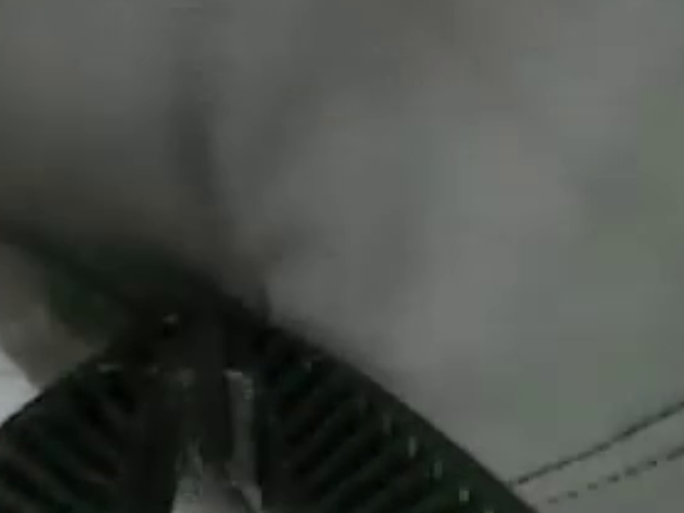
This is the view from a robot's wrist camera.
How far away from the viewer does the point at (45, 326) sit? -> about 13.5 cm
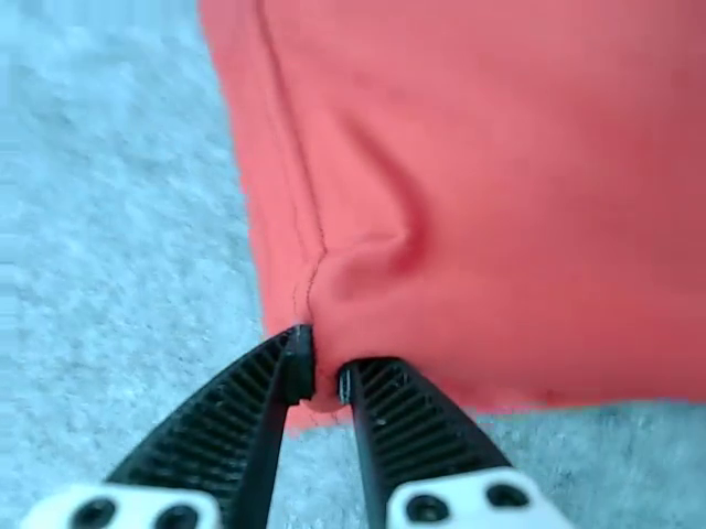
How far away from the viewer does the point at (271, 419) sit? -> about 10.3 cm
